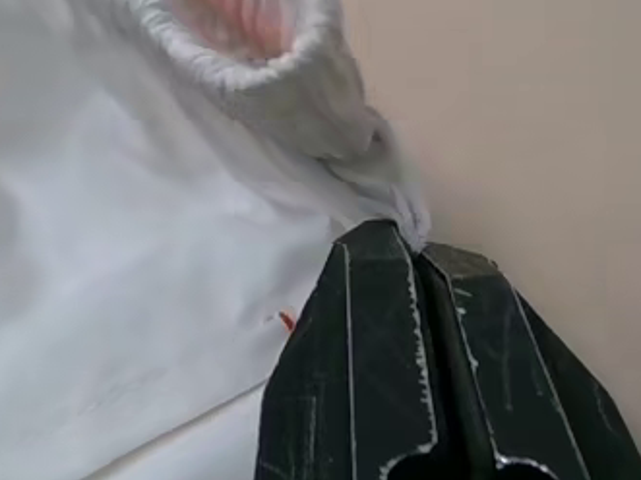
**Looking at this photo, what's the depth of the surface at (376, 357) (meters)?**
approximately 0.066 m

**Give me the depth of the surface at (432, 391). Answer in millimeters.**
approximately 64 mm

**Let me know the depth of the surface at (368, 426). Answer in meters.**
approximately 0.061 m

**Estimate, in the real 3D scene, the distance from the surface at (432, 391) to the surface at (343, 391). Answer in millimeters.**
approximately 7 mm

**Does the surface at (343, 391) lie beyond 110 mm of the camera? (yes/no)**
no

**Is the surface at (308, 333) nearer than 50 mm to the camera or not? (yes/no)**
no

